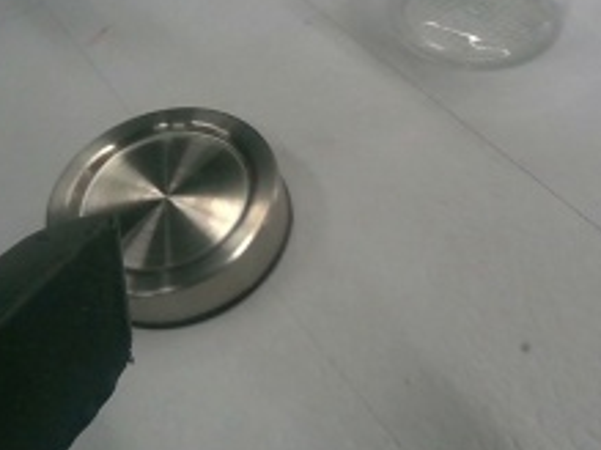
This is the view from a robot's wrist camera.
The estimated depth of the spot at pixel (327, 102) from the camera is 227 mm.
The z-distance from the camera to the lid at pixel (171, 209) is 185 mm.
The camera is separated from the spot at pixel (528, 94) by 216 mm.
